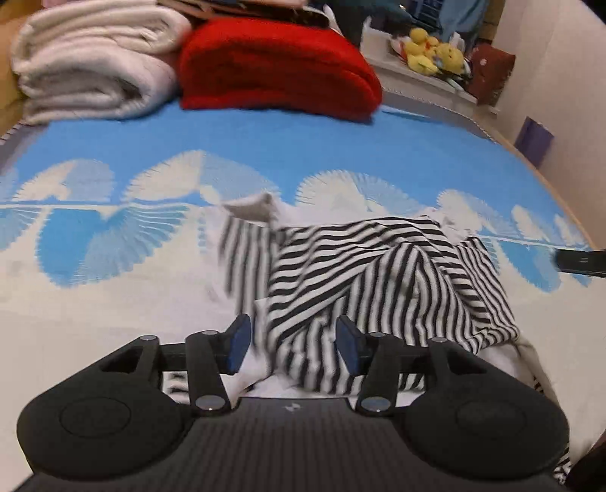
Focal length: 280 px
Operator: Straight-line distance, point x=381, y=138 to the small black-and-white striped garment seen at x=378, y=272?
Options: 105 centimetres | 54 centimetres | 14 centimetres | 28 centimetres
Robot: 54 centimetres
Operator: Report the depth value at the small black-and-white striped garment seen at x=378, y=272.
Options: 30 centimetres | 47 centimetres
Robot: 30 centimetres
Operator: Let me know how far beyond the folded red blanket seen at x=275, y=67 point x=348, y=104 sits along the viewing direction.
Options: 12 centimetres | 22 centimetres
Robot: 12 centimetres
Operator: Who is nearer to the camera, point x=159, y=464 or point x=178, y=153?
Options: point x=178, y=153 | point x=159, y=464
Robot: point x=159, y=464
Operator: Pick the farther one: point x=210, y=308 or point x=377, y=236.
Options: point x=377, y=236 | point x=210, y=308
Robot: point x=377, y=236
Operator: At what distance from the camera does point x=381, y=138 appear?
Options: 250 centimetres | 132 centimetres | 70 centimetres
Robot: 70 centimetres
